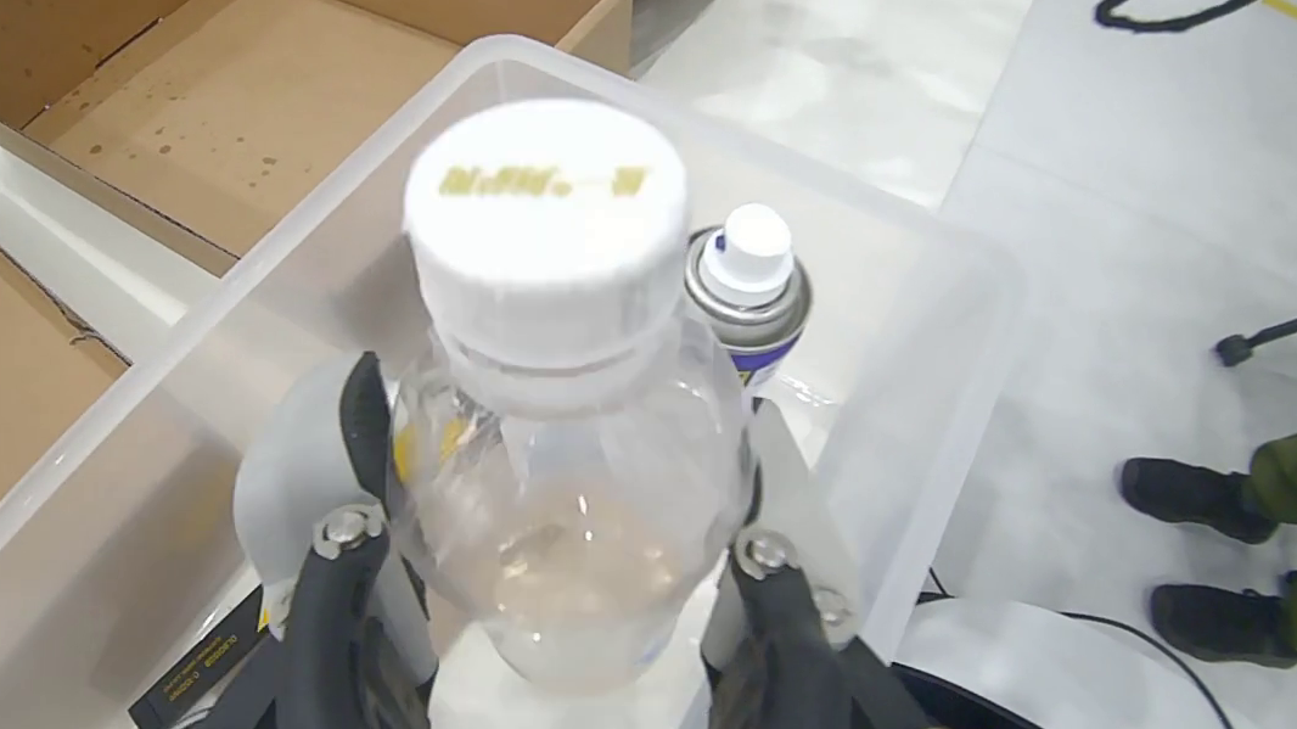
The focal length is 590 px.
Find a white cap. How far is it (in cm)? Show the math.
Location: (746, 263)
Opposite edges: (718, 296), (783, 220)
Size in pixels = √((783 - 718)² + (296 - 220)²) = 100 px
Real size ≈ 2.4 cm
Distance = focal length · real size / size in pixels = 590 · 2.4 / 100 = 14.2 cm
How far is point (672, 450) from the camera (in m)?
0.094
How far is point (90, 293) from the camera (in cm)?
28.4
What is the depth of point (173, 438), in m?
0.165
